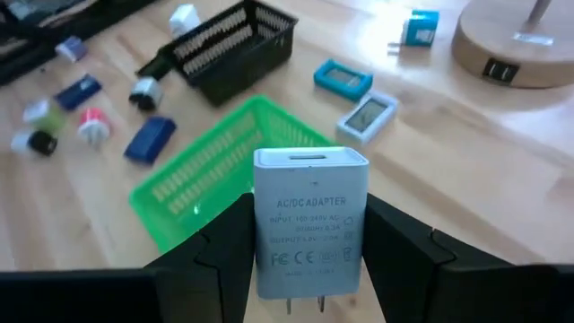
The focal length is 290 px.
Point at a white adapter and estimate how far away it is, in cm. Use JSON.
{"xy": [311, 179], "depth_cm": 9.0}
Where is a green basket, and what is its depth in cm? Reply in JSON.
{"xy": [184, 196], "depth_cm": 28.3}
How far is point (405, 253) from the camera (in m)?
0.07
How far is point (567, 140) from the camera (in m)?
0.26
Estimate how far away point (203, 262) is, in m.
0.06
